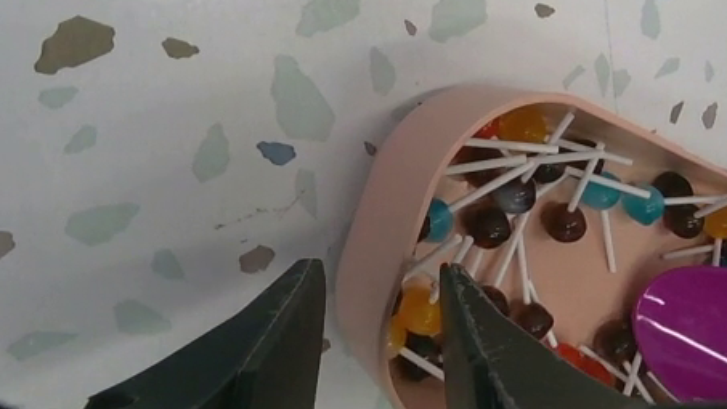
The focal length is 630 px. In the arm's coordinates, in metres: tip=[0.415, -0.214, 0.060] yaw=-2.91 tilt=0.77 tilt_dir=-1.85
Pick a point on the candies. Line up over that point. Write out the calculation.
Candies: at (567, 226)
Where the gripper would land: (320, 226)
Offset right in the image ≈ 0.082 m
Offset up in the image ≈ -0.007 m
Image right, in the arm's axes = (cos(yaw), sin(yaw)) = (cos(-2.91), sin(-2.91)) = (-0.973, -0.230)
Image up, in the arm's axes = (-sin(yaw), cos(yaw)) = (0.230, -0.973)
Move = offset right × image right + offset up × image up = 0.082 × (-0.973, -0.230) + (-0.007) × (0.230, -0.973) = (-0.081, -0.012) m
Target = tip + move = (0.415, -0.214) + (-0.081, -0.012) = (0.334, -0.226) m
Distance to move = √((-0.081)² + (-0.012)²) = 0.082 m
Lined up before moving (within 0.02 m)? 0.082 ≥ 0.02, so no
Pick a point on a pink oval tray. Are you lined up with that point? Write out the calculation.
Pink oval tray: at (374, 246)
Where the gripper would land: (320, 226)
Offset right in the image ≈ 0.006 m
Offset up in the image ≈ 0.001 m
Image right, in the arm's axes = (cos(yaw), sin(yaw)) = (cos(-2.91), sin(-2.91)) = (-0.973, -0.230)
Image up, in the arm's axes = (-sin(yaw), cos(yaw)) = (0.230, -0.973)
Move = offset right × image right + offset up × image up = 0.006 × (-0.973, -0.230) + 0.001 × (0.230, -0.973) = (-0.006, -0.002) m
Target = tip + move = (0.415, -0.214) + (-0.006, -0.002) = (0.409, -0.216) m
Distance to move = √((-0.006)² + (-0.002)²) = 0.006 m
Lined up (within 0.02 m)? 0.006 < 0.02, so yes
